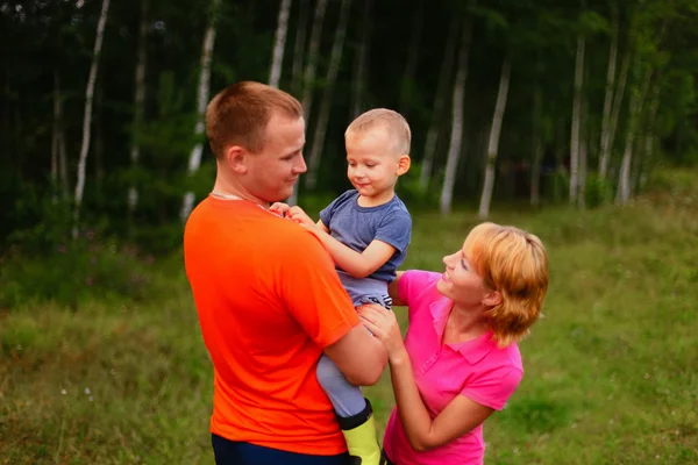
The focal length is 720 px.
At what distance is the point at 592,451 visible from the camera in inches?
238

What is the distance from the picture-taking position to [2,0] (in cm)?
1296

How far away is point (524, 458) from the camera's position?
6.12m

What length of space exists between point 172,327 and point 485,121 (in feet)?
86.8

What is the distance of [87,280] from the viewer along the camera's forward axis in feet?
33.9

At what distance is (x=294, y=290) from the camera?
7.00 feet

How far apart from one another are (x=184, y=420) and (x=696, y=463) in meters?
4.18

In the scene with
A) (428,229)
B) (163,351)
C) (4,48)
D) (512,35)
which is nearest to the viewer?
(163,351)

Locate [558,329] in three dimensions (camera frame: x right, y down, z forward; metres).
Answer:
(2.80, 1.30, 9.55)

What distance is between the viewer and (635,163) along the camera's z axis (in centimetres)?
2555

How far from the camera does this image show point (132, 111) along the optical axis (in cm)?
1402

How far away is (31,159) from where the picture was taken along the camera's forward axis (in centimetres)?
1466

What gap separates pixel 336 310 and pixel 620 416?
18.0 ft

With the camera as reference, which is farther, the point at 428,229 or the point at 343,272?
the point at 428,229

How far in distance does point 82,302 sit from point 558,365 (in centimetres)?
630

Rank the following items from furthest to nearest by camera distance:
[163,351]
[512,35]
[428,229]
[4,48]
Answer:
[512,35] → [428,229] → [4,48] → [163,351]

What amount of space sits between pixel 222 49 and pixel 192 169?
601 cm

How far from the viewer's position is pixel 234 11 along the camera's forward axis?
719 inches

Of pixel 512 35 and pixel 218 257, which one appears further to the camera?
pixel 512 35

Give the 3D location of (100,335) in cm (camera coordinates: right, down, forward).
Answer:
(-274, 114, 789)

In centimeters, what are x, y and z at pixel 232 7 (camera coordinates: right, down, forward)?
(-281, -541, 1720)

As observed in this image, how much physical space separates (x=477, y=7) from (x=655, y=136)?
26.3 ft

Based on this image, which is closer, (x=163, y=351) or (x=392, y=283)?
(x=392, y=283)
